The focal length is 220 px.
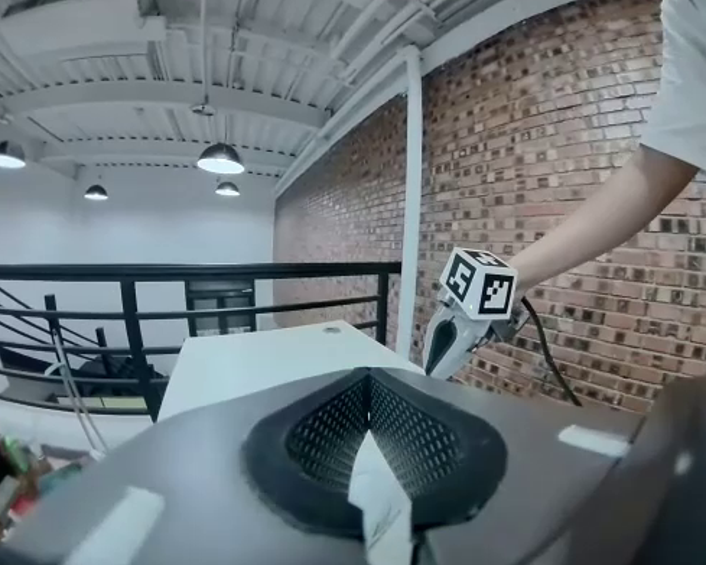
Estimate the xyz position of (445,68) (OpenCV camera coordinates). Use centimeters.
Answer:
(61.5, -145.8, 101.4)

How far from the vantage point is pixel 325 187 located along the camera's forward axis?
280.5 centimetres

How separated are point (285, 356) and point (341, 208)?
207.3 cm

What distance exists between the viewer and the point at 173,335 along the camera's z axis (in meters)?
5.010

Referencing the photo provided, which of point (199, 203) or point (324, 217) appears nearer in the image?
point (324, 217)

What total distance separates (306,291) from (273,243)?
3.063 meters

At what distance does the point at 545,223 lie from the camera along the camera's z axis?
73.7 centimetres

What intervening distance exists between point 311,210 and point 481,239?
2.815 m

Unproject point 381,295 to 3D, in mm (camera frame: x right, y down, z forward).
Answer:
(196, 90, 1480)

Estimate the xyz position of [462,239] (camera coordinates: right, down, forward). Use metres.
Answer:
(0.618, -0.239, 1.125)

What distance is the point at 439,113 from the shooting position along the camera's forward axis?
1.136 m

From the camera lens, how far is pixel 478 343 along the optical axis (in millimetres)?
272

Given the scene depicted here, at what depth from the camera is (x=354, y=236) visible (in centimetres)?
218.3

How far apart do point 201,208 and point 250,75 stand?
3975 millimetres

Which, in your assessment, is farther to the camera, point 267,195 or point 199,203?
point 267,195

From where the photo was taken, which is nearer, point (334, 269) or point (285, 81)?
point (334, 269)

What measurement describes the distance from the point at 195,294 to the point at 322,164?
5570 mm

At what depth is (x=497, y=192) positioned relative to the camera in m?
0.915

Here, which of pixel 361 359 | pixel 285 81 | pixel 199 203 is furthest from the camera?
pixel 199 203

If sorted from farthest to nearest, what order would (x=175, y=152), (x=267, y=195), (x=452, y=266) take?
1. (x=267, y=195)
2. (x=175, y=152)
3. (x=452, y=266)

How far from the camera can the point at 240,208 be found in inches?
207.64

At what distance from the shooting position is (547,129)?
629 mm

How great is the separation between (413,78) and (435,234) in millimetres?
1084
